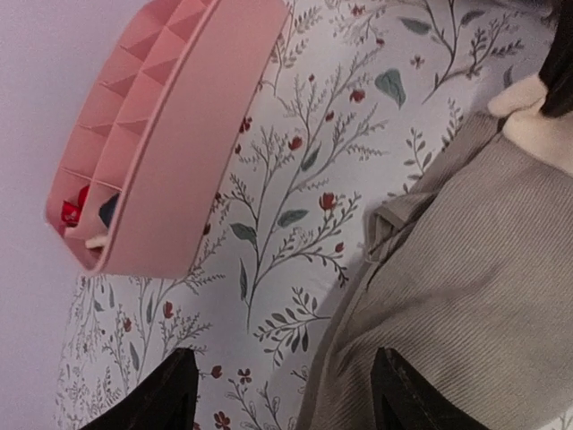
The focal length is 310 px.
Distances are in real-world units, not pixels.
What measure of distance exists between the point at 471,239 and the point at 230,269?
0.519 feet

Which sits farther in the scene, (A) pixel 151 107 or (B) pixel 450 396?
(A) pixel 151 107

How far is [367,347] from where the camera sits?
0.131 metres

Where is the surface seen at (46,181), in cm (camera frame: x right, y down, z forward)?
(-31.1, -3.8, 31.5)

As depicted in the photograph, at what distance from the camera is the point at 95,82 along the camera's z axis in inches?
12.41

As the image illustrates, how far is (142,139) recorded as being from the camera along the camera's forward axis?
0.171 meters

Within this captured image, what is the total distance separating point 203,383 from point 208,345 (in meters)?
0.032

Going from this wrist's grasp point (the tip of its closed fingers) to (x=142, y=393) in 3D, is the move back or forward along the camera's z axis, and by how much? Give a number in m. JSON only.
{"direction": "back", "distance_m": 0.030}

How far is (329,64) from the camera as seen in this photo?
220 mm

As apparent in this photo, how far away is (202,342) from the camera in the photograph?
21.1 centimetres

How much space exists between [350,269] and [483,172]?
0.298ft

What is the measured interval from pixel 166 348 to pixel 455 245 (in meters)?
0.233

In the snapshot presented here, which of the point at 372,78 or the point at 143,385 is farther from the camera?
the point at 372,78

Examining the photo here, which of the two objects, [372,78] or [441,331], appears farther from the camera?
[372,78]

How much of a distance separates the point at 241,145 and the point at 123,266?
0.432 feet

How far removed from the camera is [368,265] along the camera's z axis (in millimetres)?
160

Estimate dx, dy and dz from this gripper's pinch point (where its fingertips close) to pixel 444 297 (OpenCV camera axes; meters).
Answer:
(0.074, -0.012, 0.030)

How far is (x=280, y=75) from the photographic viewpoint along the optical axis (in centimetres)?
24.4

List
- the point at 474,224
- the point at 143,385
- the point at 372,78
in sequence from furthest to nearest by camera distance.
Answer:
the point at 372,78 → the point at 474,224 → the point at 143,385

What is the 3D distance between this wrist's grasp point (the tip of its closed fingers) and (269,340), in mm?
94

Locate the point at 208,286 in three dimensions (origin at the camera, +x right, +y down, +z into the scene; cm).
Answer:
(-5.8, 5.7, 22.3)

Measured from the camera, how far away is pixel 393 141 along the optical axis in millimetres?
174

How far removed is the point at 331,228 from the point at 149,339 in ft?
0.652

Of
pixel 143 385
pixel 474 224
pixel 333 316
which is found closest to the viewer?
pixel 143 385

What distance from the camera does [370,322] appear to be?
5.70 inches

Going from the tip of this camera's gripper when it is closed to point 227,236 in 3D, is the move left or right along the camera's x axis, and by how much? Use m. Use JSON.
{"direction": "left", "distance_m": 0.042}

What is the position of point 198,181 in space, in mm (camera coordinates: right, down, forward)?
(-64, -22, 220)
